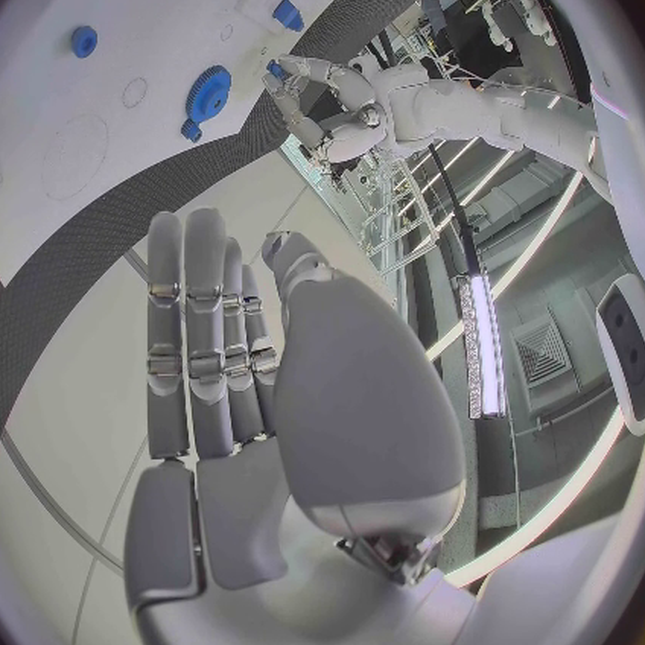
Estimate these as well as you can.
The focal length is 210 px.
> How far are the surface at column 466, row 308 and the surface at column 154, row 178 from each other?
Around 31.4in
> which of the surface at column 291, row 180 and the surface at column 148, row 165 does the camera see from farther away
The surface at column 291, row 180
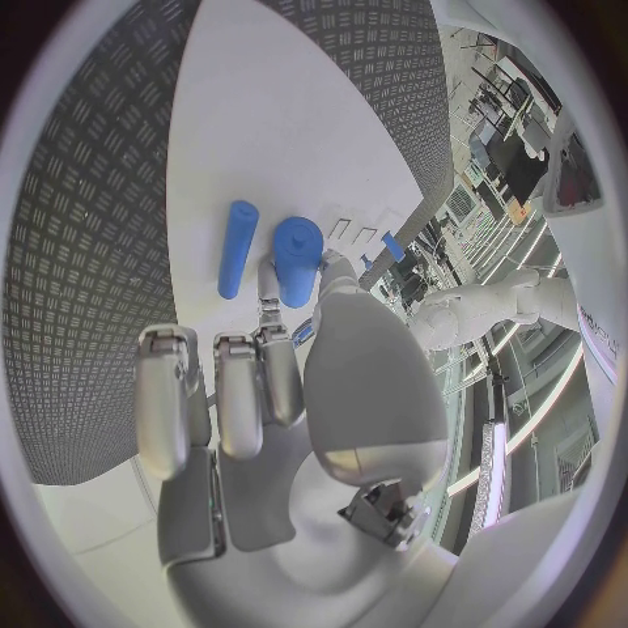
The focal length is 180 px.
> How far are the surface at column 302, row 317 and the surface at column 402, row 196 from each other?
Around 9.0in
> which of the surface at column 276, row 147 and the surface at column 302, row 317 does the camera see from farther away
The surface at column 302, row 317
